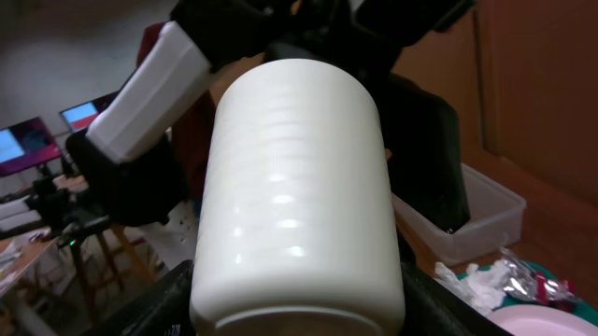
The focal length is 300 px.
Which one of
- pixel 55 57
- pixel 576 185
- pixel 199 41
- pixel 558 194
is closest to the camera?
pixel 199 41

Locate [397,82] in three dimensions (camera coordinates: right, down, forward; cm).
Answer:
(5.9, -4.9, 17.7)

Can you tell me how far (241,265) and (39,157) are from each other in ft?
12.127

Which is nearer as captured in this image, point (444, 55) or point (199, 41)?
point (199, 41)

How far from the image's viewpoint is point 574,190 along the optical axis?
67.9 centimetres

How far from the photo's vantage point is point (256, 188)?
8.2cm

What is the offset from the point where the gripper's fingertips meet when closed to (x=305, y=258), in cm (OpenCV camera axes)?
(0.2, -1.4, -2.6)

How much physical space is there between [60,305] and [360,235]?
2777 mm

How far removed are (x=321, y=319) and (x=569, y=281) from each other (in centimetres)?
67.2

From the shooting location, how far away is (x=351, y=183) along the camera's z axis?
0.084 meters

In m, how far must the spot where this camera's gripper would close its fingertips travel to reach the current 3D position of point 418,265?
0.629

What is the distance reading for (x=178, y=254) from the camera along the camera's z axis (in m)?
0.414

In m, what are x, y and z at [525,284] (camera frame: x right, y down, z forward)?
(0.373, 0.192, 0.488)

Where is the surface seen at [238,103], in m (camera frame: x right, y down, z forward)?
(-0.020, -0.022, 0.106)

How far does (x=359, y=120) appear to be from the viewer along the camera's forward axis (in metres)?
0.101

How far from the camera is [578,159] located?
65.1 centimetres

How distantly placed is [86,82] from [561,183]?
174.66 inches

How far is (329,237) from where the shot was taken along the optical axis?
0.073 m

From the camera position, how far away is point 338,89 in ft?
0.344

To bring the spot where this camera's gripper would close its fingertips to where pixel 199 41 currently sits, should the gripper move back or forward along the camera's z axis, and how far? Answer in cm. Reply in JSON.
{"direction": "forward", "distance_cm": 15.8}

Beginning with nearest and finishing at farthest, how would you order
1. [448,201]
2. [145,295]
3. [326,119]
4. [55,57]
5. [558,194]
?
[145,295] → [326,119] → [448,201] → [558,194] → [55,57]

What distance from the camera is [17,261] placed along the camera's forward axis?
1.221 meters

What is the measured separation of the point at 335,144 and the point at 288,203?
0.082 ft

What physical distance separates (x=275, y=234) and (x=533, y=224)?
79.2cm

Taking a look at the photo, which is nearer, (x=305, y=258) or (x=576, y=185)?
(x=305, y=258)

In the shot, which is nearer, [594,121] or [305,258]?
[305,258]

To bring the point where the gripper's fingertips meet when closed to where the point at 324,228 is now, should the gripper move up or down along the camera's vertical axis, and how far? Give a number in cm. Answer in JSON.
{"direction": "up", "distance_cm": 2.0}
